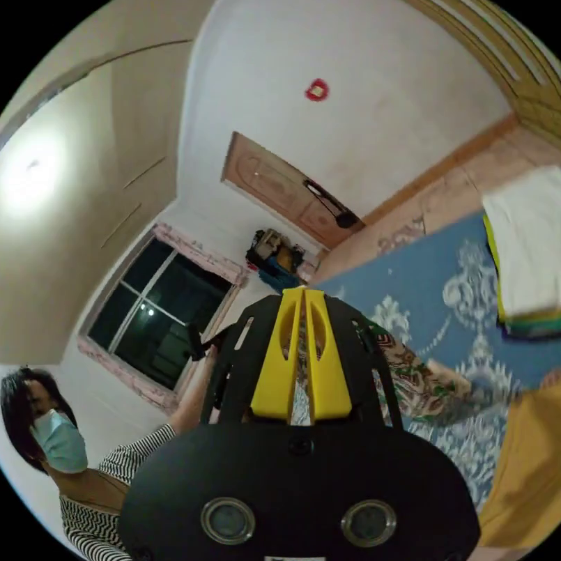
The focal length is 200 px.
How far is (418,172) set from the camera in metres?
2.021

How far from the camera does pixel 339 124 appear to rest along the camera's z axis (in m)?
2.071

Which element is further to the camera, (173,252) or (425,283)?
(173,252)

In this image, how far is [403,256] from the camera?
896 mm

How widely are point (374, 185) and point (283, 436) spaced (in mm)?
3205

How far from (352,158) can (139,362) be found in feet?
17.541

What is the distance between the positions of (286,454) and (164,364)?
15.071 ft

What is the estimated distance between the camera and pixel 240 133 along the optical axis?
2.780 meters

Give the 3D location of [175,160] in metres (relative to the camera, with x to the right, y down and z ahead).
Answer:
(-2.435, -2.744, 3.738)

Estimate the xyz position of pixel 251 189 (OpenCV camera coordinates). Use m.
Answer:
(-0.594, -1.800, 3.706)

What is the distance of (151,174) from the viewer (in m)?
3.313

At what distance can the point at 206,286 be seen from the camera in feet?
14.474

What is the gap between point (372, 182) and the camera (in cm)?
251.5

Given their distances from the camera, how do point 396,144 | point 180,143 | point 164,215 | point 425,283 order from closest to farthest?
1. point 425,283
2. point 396,144
3. point 180,143
4. point 164,215

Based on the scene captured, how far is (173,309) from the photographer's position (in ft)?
13.150

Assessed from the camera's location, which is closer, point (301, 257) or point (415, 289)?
point (415, 289)

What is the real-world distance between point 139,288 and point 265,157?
12.366ft

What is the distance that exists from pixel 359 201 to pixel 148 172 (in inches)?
159.71

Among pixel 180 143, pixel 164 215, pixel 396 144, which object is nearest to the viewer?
pixel 396 144

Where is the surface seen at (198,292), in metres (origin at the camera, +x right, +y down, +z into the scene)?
(-1.872, 0.244, 4.311)

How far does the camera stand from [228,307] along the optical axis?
13.780ft

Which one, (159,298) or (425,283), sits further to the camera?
(159,298)

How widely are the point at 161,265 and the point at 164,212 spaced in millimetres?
1350
